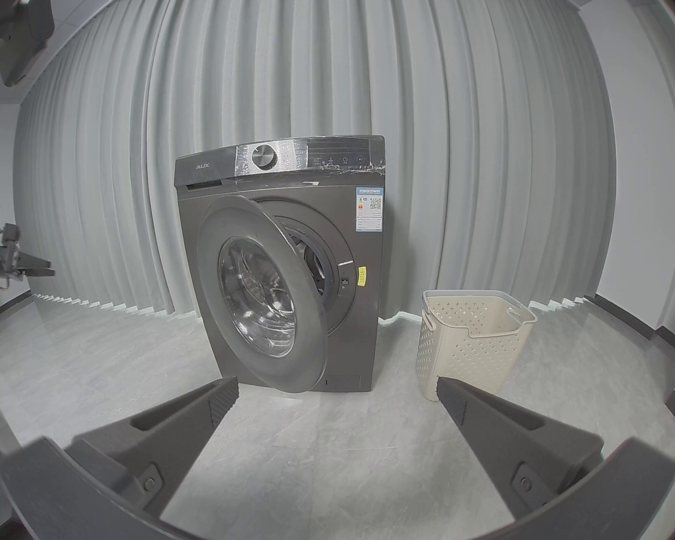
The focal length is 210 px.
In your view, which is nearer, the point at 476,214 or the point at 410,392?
the point at 410,392

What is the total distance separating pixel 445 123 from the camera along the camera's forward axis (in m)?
0.88

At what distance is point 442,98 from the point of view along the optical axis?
0.83m

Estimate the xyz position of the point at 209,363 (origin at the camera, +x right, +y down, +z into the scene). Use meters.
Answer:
(-0.600, 0.440, 0.860)

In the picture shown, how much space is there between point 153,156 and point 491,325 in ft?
6.37

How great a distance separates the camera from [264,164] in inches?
18.58

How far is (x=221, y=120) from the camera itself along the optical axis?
90.8 cm

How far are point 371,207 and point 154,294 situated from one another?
1.53 m

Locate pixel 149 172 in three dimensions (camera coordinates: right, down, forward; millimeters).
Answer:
(-1082, -568, 915)

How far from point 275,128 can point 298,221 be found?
0.69 m

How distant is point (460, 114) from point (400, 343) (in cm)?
123.3

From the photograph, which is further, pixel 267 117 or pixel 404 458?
pixel 267 117

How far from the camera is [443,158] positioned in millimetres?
949

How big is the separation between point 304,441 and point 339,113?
1.33m

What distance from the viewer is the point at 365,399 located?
2.353ft

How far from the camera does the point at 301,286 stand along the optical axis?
321 millimetres

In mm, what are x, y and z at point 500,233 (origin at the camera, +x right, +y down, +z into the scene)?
(979, -218, 1087)

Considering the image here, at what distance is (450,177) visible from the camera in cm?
100.0

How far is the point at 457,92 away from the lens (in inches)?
32.24

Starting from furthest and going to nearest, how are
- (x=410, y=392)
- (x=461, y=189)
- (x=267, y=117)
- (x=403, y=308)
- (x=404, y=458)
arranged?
(x=403, y=308) → (x=461, y=189) → (x=267, y=117) → (x=410, y=392) → (x=404, y=458)

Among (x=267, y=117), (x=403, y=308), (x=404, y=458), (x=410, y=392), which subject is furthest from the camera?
(x=403, y=308)

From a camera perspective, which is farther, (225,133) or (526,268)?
(526,268)

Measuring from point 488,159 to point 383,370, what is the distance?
1213 millimetres
